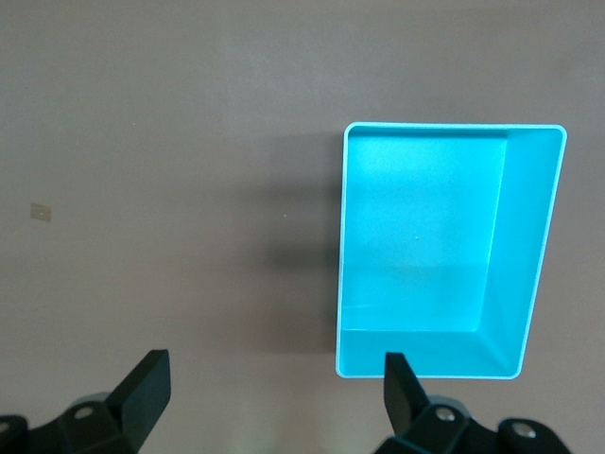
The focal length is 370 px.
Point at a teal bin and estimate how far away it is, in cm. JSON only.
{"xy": [448, 203], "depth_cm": 51.4}
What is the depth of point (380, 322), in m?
0.565
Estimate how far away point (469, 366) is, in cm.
49.0
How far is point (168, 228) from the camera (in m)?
0.527
